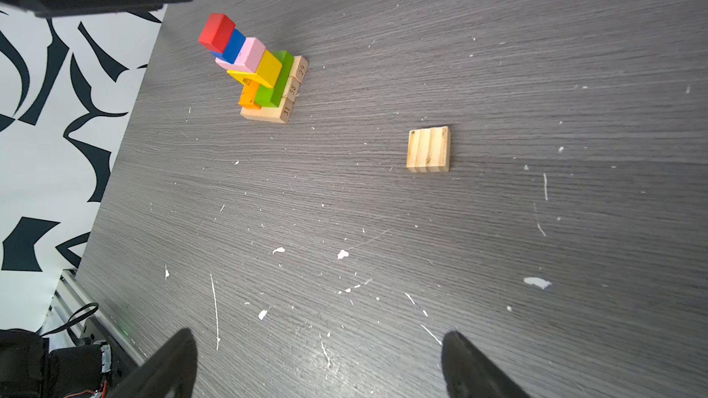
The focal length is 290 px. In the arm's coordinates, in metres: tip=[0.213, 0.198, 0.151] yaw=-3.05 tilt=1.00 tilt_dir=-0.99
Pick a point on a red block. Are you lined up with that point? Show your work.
Red block: pixel (216, 32)
Spot straight below the gripper: (434, 318)
Gap right in the image ≈ -0.132 m
Gap up in the image ≈ 0.232 m
Image right, in the arm's axes = (cos(yaw), sin(yaw)) = (cos(-3.05), sin(-3.05)) = (-0.996, -0.091)
Image up, in the arm's axes = (-sin(yaw), cos(yaw)) = (0.091, -0.996)
Move = gap right × image right + gap up × image up = -0.132 × (-0.996, -0.091) + 0.232 × (0.091, -0.996) = (0.153, -0.219) m
Target = tip + move = (0.213, 0.198) + (0.153, -0.219) = (0.366, -0.021) m
Distance to move = √(0.153² + (-0.219)²) = 0.267 m
Lined up (within 0.02 m)? 0.267 ≥ 0.02, so no
